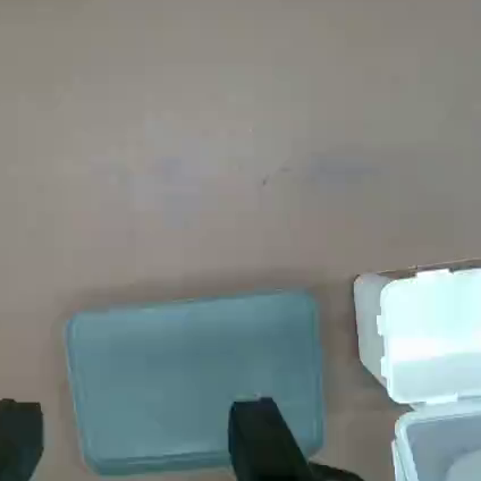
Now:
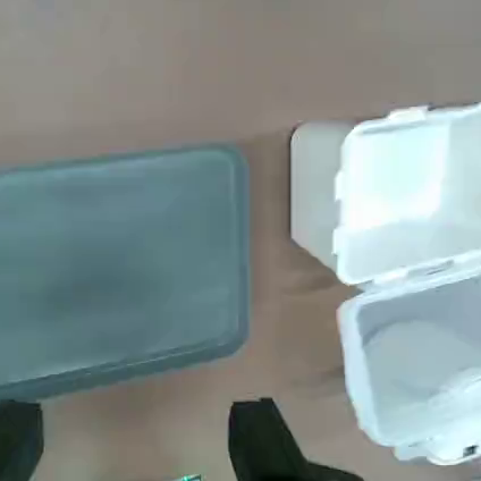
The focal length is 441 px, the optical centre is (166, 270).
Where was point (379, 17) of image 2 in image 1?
[420, 198]
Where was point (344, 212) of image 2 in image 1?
[387, 345]
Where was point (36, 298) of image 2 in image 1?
[161, 394]
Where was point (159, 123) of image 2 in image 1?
[251, 275]
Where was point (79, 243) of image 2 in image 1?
[193, 356]
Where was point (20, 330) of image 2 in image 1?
[148, 417]
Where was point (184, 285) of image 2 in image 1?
[270, 393]
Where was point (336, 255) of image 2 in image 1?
[385, 378]
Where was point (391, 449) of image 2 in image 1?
out of view
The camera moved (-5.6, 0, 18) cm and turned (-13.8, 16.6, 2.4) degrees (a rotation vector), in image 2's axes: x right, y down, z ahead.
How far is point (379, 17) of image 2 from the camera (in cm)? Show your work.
Match in image 1: (420, 198)
Lens distortion: small
Without the rotation = (420, 198) rotated by (13.8, -16.6, -2.4) degrees = (276, 89)
Parallax in x = 276 - 379 = -103 px
Pixels from centre = 276 - 166 = 110 px
Depth = (focal length * move right - pixels from centre * move ahead) / parallax = (441 * (-5.6) - 110 * 18) / (-103) = (-2469.6 - 1980) / (-103) = -4449.6 / (-103) = 43.2 cm
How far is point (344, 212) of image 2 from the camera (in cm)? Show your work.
Match in image 1: (387, 345)
Lens distortion: small
Without the rotation = (387, 345) rotated by (13.8, -16.6, -2.4) degrees = (243, 230)
Parallax in x = 243 - 344 = -101 px
Pixels from centre = 243 - 166 = 77 px
Depth = (focal length * move right - pixels from centre * move ahead) / parallax = (441 * (-5.6) - 77 * 18) / (-101) = (-2469.6 - 1386) / (-101) = -3855.6 / (-101) = 38.2 cm
